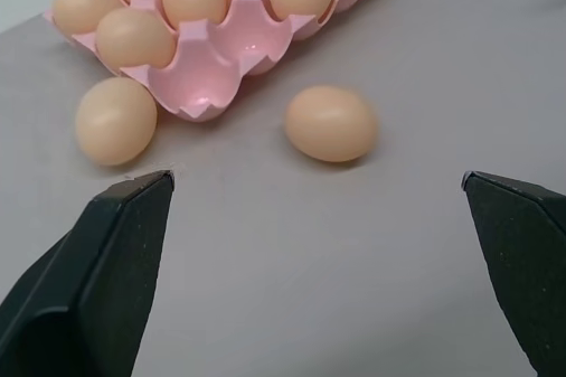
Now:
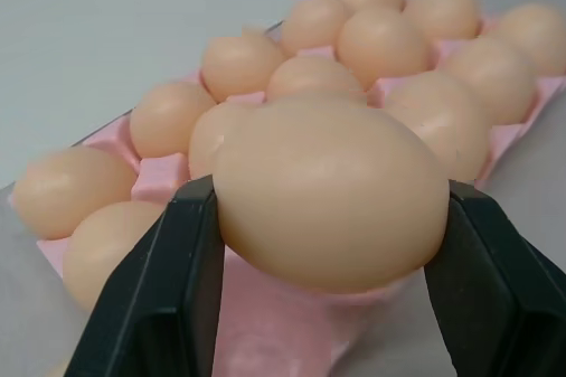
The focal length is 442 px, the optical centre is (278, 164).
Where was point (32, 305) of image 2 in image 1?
[62, 84]
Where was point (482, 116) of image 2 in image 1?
out of view
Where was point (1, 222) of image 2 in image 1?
[25, 43]
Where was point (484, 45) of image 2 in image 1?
out of view
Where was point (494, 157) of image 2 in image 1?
out of view
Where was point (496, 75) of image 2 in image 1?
out of view
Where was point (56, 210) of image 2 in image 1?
[82, 17]
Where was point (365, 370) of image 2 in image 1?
[260, 106]
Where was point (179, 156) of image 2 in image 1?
out of view
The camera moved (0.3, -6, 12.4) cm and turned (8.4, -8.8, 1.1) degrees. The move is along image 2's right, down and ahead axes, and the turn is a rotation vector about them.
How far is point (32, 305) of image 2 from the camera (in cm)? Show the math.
Same point in image 1: (62, 84)
Lens distortion: small
Corrected for the turn = (62, 84) rotated by (-8.4, 8.8, -1.1) degrees = (143, 156)
Disparity in y = 156 - 305 = -149 px
Pixels from centre = 156 - 164 = -8 px
Depth = (focal length × move down - pixels from centre × move ahead) / disparity = (442 × (-6) - (-8) × 12.4) / (-149) = (-2652 - (-99.2)) / (-149) = -2552.8 / (-149) = 17.1 cm
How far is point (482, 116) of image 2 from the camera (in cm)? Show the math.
Same point in image 1: out of view, so can't triangulate
Estimated depth ≈ 15.0 cm
